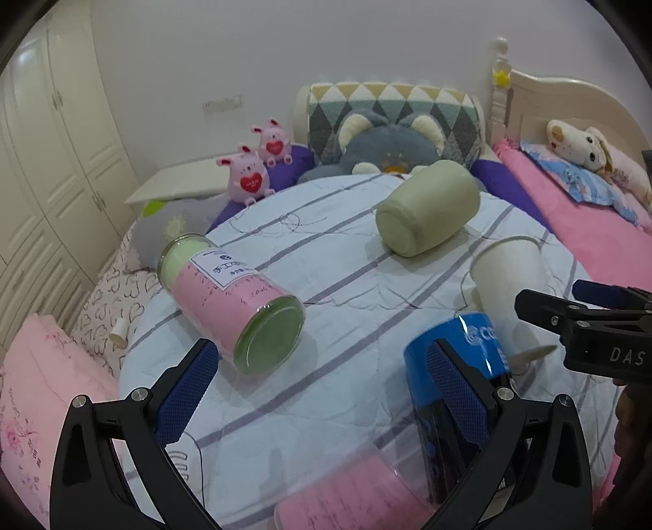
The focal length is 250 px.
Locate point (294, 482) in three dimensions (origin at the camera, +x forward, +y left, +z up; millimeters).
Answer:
(117, 17, -137)

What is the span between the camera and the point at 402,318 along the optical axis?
0.640 feet

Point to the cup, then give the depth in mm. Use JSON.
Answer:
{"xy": [505, 285], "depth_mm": 143}

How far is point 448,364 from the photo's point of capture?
0.086 metres

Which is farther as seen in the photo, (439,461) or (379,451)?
(379,451)

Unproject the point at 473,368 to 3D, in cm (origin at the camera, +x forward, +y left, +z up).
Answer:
(7.8, -5.9, -3.9)

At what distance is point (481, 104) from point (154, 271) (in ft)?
5.213

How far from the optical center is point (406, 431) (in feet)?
0.440

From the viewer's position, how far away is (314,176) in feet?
2.386

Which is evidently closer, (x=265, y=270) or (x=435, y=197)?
(x=435, y=197)

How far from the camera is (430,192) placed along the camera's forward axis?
0.209 meters

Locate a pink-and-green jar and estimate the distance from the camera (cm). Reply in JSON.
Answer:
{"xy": [241, 310], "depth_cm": 14.2}

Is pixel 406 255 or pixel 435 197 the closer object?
pixel 435 197

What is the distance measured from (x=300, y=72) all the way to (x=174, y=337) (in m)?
1.107

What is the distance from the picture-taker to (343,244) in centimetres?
26.3

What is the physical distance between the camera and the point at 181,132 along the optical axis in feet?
3.722

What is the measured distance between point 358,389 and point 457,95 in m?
1.044

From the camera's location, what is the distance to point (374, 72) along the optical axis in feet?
2.559

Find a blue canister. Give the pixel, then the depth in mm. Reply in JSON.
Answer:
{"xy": [475, 347], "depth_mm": 111}

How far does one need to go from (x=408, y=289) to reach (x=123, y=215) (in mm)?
1916
